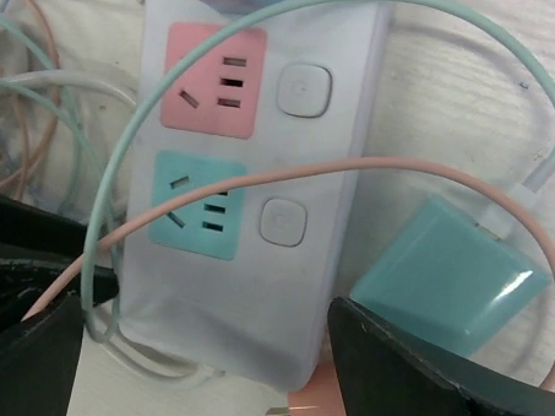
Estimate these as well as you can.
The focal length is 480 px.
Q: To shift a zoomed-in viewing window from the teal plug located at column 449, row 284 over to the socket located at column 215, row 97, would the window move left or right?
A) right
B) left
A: B)
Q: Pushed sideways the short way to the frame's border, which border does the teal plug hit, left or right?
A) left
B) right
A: B)
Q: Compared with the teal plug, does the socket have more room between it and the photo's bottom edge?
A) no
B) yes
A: B)
